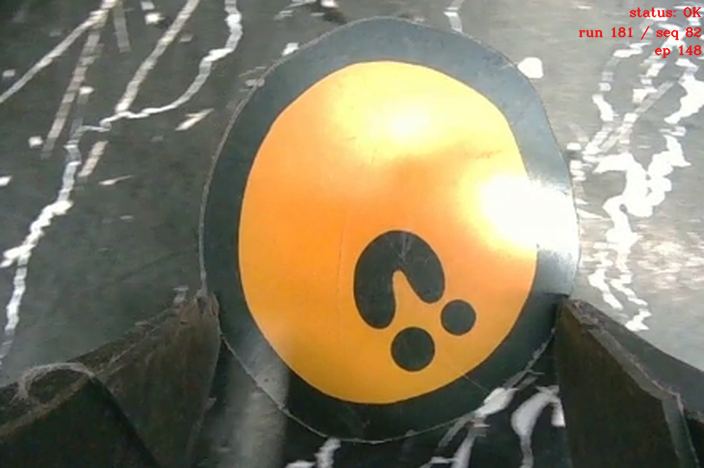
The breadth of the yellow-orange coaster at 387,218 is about 8.2 cm.
